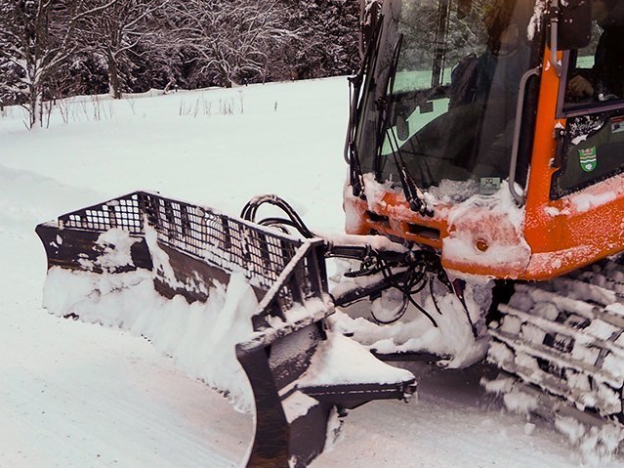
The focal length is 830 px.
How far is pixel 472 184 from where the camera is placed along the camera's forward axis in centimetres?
424

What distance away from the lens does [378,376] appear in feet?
11.9

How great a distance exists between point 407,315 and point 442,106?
122 centimetres

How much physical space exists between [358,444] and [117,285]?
1.73 metres

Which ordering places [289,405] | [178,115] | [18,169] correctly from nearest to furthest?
1. [289,405]
2. [18,169]
3. [178,115]

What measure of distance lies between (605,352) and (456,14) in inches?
78.0

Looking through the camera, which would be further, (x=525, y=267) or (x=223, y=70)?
(x=223, y=70)

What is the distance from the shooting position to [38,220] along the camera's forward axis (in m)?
9.99

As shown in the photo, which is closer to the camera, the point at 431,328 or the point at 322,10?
the point at 431,328

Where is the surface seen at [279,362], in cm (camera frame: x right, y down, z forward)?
(-13, 53, 351)

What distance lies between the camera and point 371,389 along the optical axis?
359cm

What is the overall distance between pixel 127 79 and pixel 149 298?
1665 inches

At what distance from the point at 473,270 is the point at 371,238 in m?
0.93

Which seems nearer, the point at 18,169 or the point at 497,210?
the point at 497,210

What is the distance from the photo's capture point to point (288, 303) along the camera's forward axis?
12.5 ft

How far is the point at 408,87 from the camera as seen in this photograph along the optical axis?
4.77m

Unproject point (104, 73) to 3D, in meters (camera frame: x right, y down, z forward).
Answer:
(-10.74, -8.37, 44.63)

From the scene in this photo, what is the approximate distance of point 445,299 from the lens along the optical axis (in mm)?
4667

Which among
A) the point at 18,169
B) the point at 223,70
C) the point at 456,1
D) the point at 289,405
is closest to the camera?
the point at 289,405

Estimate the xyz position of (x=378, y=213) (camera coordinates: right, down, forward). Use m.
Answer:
(0.39, -0.12, 4.84)

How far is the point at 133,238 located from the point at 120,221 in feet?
0.85

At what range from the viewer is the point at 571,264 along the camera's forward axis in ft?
13.1

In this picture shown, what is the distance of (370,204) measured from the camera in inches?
193
